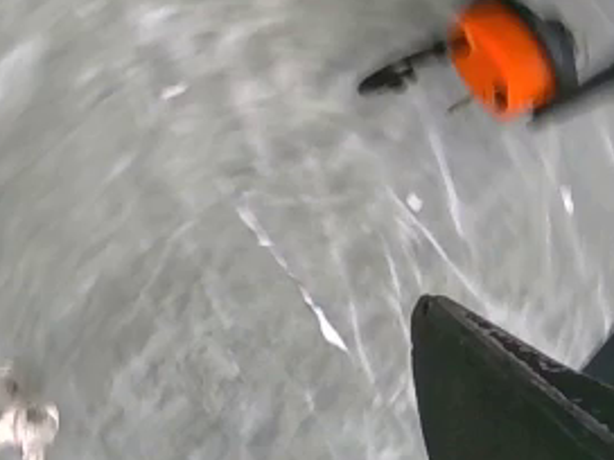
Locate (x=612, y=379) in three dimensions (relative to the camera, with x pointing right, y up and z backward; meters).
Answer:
(0.170, -0.085, -0.526)

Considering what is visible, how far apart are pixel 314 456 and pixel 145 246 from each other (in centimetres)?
12.8

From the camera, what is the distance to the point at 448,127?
1.636 ft

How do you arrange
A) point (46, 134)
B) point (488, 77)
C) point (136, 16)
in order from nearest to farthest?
point (488, 77)
point (46, 134)
point (136, 16)

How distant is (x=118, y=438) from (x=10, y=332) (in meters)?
0.066

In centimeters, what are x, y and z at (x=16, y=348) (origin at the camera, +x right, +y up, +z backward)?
(-12.3, -5.0, -36.3)

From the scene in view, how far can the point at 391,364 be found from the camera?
17.85 inches

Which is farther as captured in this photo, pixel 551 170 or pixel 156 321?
pixel 551 170

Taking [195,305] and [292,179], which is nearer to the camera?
[195,305]

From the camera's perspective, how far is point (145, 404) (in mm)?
387

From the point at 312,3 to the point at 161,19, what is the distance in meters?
0.088

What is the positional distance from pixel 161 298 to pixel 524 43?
0.188 m

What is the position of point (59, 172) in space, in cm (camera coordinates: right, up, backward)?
(-11.1, 2.6, -38.5)

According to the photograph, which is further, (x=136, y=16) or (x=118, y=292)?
(x=136, y=16)

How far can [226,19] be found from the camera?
17.40 inches

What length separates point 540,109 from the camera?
14.10 inches

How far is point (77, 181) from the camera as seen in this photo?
38.9 centimetres

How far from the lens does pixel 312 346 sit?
17.06 inches

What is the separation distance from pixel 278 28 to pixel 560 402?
1.240 ft

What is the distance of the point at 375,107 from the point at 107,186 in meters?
0.157

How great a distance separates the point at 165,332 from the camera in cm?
39.8

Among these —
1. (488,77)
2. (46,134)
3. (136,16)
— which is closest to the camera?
(488,77)

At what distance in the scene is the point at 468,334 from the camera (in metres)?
0.125
